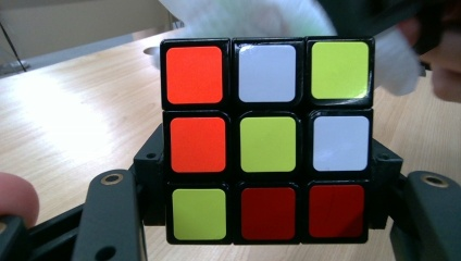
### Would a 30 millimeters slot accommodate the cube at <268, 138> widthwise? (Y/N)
Y

